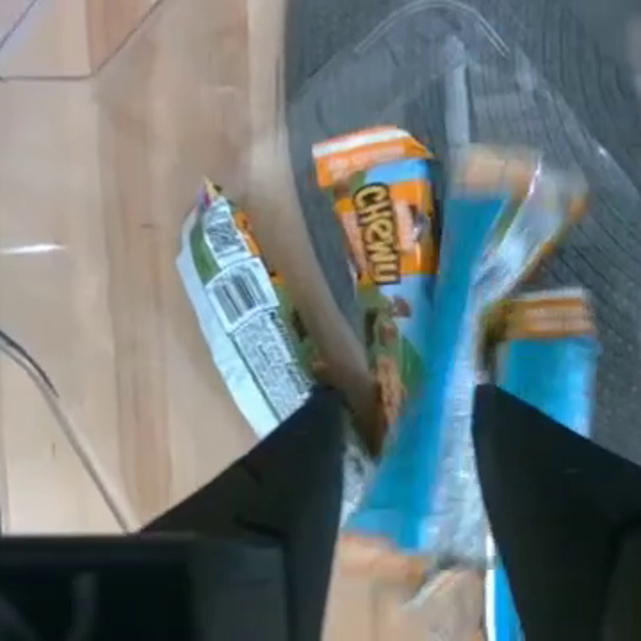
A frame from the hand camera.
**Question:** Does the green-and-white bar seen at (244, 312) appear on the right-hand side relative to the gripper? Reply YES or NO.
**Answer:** NO

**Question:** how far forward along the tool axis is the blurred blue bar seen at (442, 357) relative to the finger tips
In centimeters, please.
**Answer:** about 6.5 centimeters

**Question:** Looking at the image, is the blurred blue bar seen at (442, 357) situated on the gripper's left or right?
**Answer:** right

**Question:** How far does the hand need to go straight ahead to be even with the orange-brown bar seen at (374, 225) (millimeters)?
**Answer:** about 93 millimeters

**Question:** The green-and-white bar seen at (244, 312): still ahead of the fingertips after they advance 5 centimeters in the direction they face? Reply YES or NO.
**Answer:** YES

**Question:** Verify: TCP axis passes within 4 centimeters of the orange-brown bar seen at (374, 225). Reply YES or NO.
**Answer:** YES

